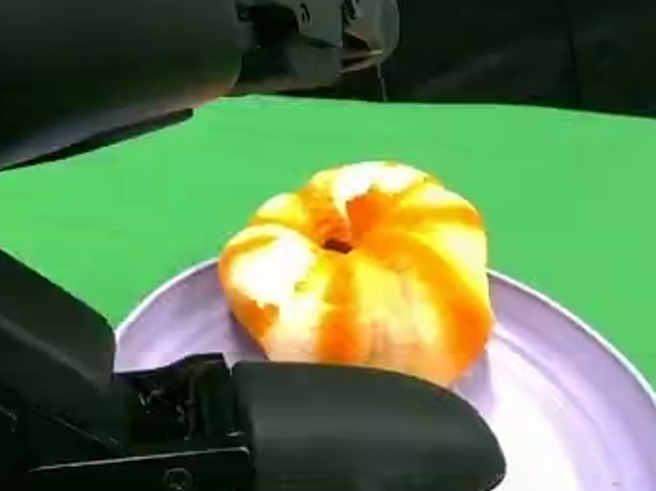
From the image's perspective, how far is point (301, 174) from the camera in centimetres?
44.0

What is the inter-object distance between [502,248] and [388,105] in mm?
188

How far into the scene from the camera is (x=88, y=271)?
0.334 meters

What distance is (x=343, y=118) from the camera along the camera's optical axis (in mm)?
518

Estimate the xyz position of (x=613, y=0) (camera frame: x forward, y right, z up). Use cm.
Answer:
(90.2, 32.2, 27.8)

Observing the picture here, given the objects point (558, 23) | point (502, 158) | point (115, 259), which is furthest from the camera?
point (558, 23)

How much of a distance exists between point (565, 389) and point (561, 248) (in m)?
0.130

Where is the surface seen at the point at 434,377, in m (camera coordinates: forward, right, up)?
(0.267, 0.037, -0.047)

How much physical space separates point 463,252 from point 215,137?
232 mm

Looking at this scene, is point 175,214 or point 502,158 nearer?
point 175,214

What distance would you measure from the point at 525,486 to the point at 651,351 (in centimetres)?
11.5

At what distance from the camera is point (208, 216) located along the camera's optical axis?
38.7cm

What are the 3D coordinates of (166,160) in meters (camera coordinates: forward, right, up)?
(0.435, -0.095, 0.049)

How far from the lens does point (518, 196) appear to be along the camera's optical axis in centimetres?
44.9

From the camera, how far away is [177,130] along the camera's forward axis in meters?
0.474

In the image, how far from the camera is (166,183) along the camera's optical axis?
412 millimetres

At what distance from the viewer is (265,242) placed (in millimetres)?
293

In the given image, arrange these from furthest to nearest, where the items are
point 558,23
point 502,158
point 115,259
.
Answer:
point 558,23 → point 502,158 → point 115,259

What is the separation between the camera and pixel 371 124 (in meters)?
0.513

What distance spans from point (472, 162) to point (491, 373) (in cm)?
21.0

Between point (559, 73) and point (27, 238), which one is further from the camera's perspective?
point (559, 73)

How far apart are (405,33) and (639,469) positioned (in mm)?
729

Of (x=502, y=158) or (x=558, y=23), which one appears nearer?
(x=502, y=158)
